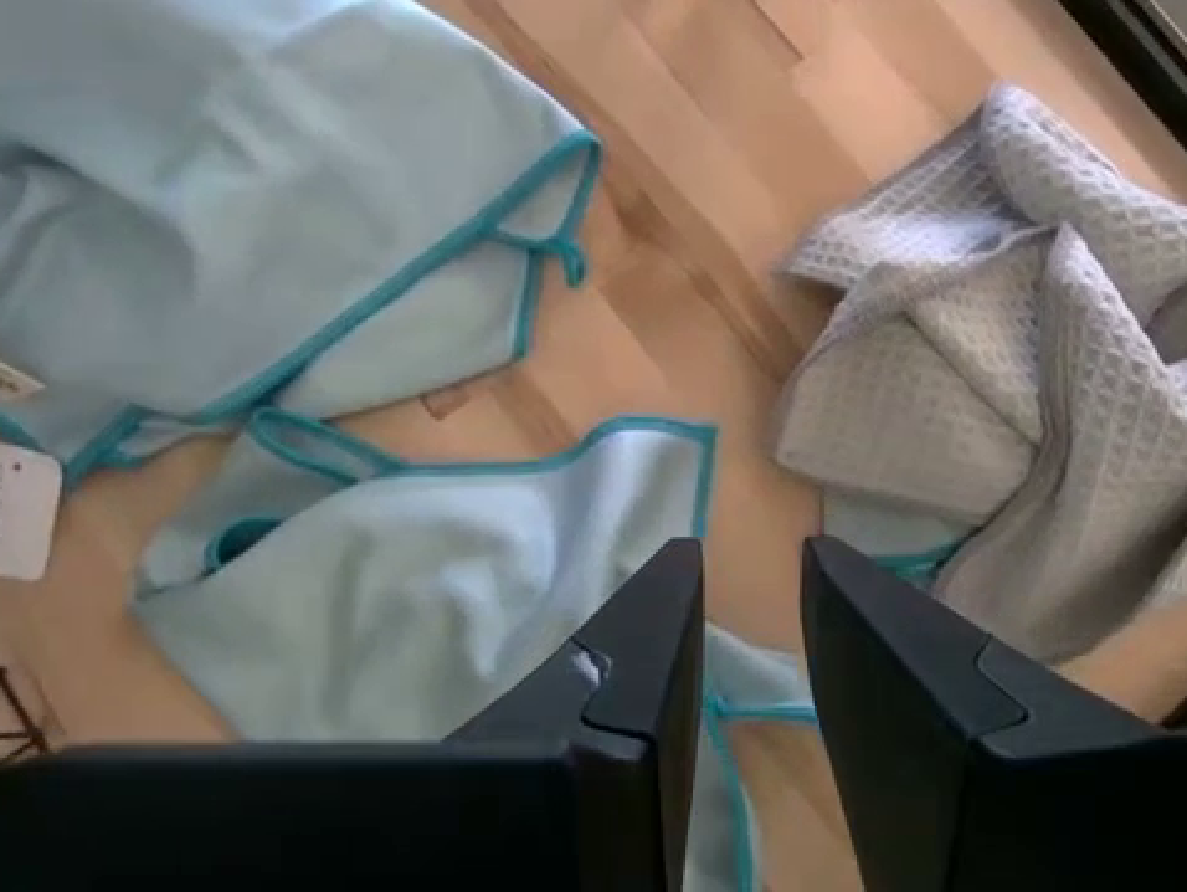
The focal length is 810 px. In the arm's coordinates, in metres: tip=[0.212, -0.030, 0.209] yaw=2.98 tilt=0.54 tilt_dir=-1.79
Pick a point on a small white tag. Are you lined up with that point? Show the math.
Small white tag: pixel (16, 475)
Spot straight below the gripper: (706, 586)
Gap right in the image ≈ -0.266 m
Gap up in the image ≈ 0.041 m
Image right, in the arm's axes = (cos(yaw), sin(yaw)) = (cos(2.98), sin(2.98)) = (-0.987, 0.161)
Image up, in the arm's axes = (-sin(yaw), cos(yaw)) = (-0.161, -0.987)
Move = gap right * image right + gap up * image up = -0.266 * (-0.987, 0.161) + 0.041 * (-0.161, -0.987) = (0.256, -0.083) m
Goal = tip + move = (0.212, -0.030) + (0.256, -0.083) = (0.468, -0.113) m
Distance to move = sqrt(0.256^2 + (-0.083)^2) = 0.269 m
Lined up (within 0.02 m)? 0.269 >= 0.02, so no
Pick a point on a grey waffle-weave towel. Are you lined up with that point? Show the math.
Grey waffle-weave towel: pixel (1098, 381)
Spot straight below the gripper: (706, 586)
Gap right in the image ≈ 0.129 m
Gap up in the image ≈ 0.067 m
Image right, in the arm's axes = (cos(yaw), sin(yaw)) = (cos(2.98), sin(2.98)) = (-0.987, 0.161)
Image up, in the arm's axes = (-sin(yaw), cos(yaw)) = (-0.161, -0.987)
Move = gap right * image right + gap up * image up = 0.129 * (-0.987, 0.161) + 0.067 * (-0.161, -0.987) = (-0.138, -0.045) m
Goal = tip + move = (0.212, -0.030) + (-0.138, -0.045) = (0.074, -0.075) m
Distance to move = sqrt((-0.138)^2 + (-0.045)^2) = 0.145 m
Lined up (within 0.02 m)? 0.145 >= 0.02, so no
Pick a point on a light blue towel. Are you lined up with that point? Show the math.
Light blue towel: pixel (247, 195)
Spot straight below the gripper: (706, 586)
Gap right in the image ≈ -0.164 m
Gap up in the image ≈ 0.134 m
Image right, in the arm's axes = (cos(yaw), sin(yaw)) = (cos(2.98), sin(2.98)) = (-0.987, 0.161)
Image up, in the arm's axes = (-sin(yaw), cos(yaw)) = (-0.161, -0.987)
Move = gap right * image right + gap up * image up = -0.164 * (-0.987, 0.161) + 0.134 * (-0.161, -0.987) = (0.140, -0.159) m
Goal = tip + move = (0.212, -0.030) + (0.140, -0.159) = (0.352, -0.189) m
Distance to move = sqrt(0.140^2 + (-0.159)^2) = 0.212 m
Lined up (within 0.02 m)? 0.212 >= 0.02, so no
